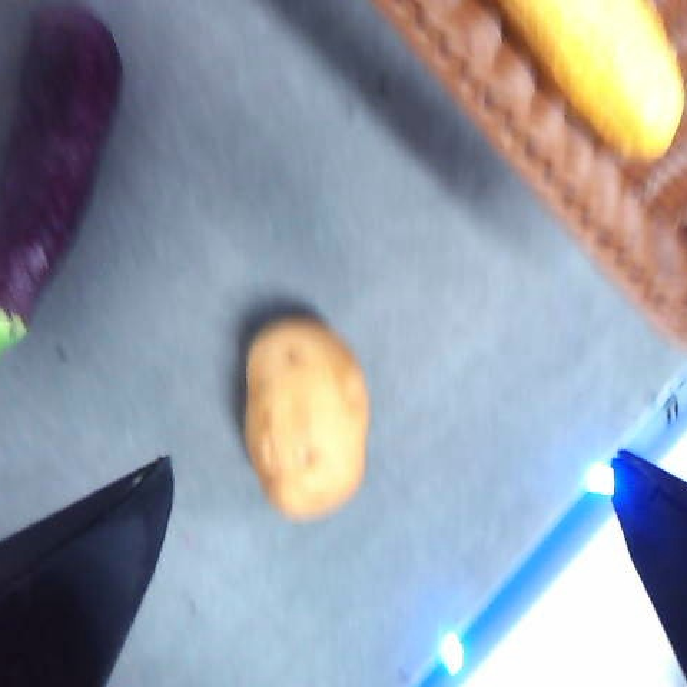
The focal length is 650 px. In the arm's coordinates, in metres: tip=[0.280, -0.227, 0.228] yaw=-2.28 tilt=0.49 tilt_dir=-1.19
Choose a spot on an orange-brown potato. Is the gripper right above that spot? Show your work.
Orange-brown potato: at (305, 414)
Where the gripper would land: (307, 432)
Gap right in the image: about -0.002 m
Gap up in the image: about 0.008 m
Image right, in the arm's axes = (cos(yaw), sin(yaw)) = (cos(-2.28), sin(-2.28)) = (-0.651, -0.759)
Image up, in the arm's axes = (-sin(yaw), cos(yaw)) = (0.759, -0.651)
Move = gap right * image right + gap up * image up = -0.002 * (-0.651, -0.759) + 0.008 * (0.759, -0.651) = (0.007, -0.004) m
Goal = tip + move = (0.280, -0.227) + (0.007, -0.004) = (0.287, -0.231) m
Distance to move = sqrt(0.007^2 + (-0.004)^2) = 0.008 m
Lined up (within 0.02 m)? 0.008 < 0.02, so yes
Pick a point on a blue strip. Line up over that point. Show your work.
Blue strip: at (554, 571)
Where the gripper would land: (307, 432)
Gap right in the image: about 0.152 m
Gap up in the image: about -0.088 m
Image right, in the arm's axes = (cos(yaw), sin(yaw)) = (cos(-2.28), sin(-2.28)) = (-0.651, -0.759)
Image up, in the arm's axes = (-sin(yaw), cos(yaw)) = (0.759, -0.651)
Move = gap right * image right + gap up * image up = 0.152 * (-0.651, -0.759) + (-0.088) * (0.759, -0.651) = (-0.166, -0.058) m
Goal = tip + move = (0.280, -0.227) + (-0.166, -0.058) = (0.114, -0.285) m
Distance to move = sqrt((-0.166)^2 + (-0.058)^2) = 0.176 m
Lined up already (within 0.02 m)? 0.176 >= 0.02, so no
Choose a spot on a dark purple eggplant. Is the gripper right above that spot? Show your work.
Dark purple eggplant: at (37, 173)
Where the gripper would land: (307, 432)
Gap right in the image: about -0.116 m
Gap up in the image: about 0.114 m
Image right, in the arm's axes = (cos(yaw), sin(yaw)) = (cos(-2.28), sin(-2.28)) = (-0.651, -0.759)
Image up, in the arm's axes = (-sin(yaw), cos(yaw)) = (0.759, -0.651)
Move = gap right * image right + gap up * image up = -0.116 * (-0.651, -0.759) + 0.114 * (0.759, -0.651) = (0.162, 0.014) m
Goal = tip + move = (0.280, -0.227) + (0.162, 0.014) = (0.442, -0.213) m
Distance to move = sqrt(0.162^2 + 0.014^2) = 0.163 m
Lined up (within 0.02 m)? 0.163 >= 0.02, so no
